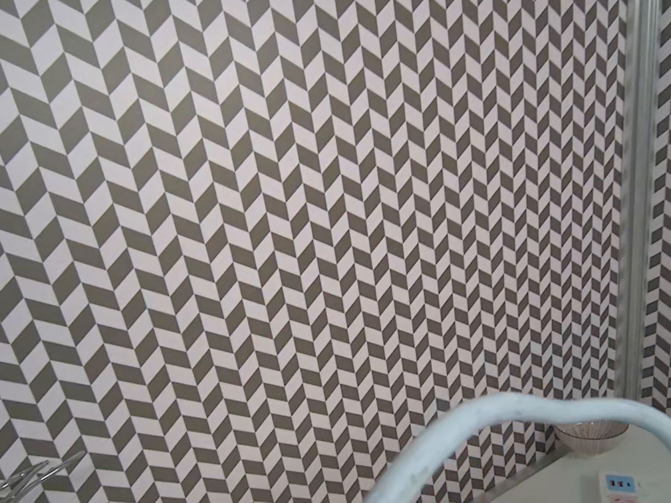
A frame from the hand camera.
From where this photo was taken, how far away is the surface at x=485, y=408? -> 0.091 meters
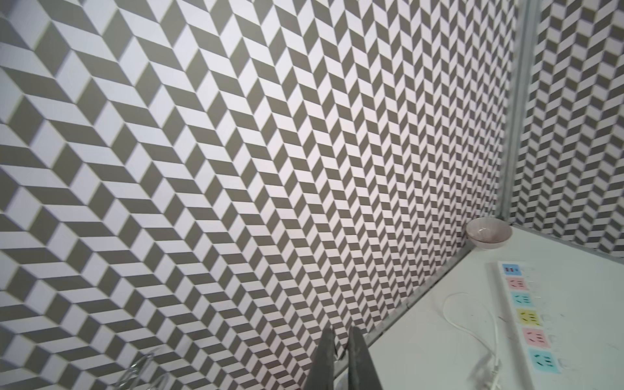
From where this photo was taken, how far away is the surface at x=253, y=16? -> 0.255 meters
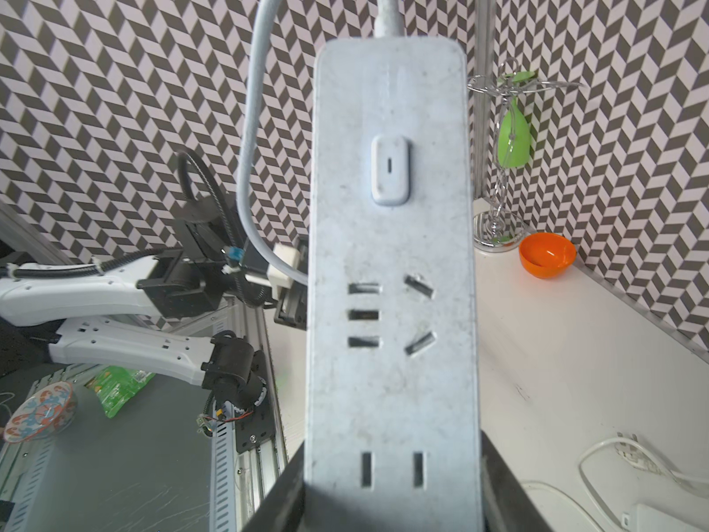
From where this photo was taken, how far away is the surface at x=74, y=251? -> 0.654 meters
